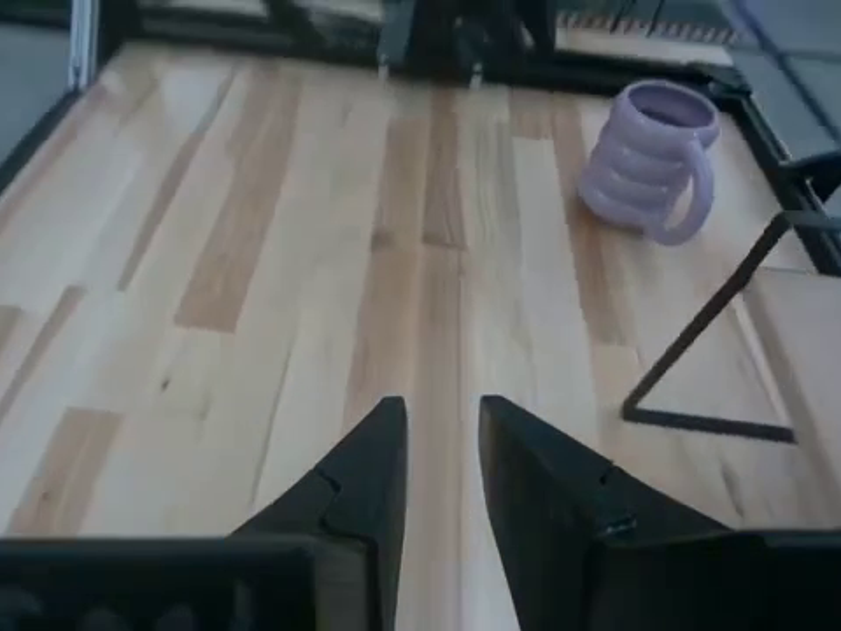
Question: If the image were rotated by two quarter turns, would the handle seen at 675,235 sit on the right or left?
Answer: left

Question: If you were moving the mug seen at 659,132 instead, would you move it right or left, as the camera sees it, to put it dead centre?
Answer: left

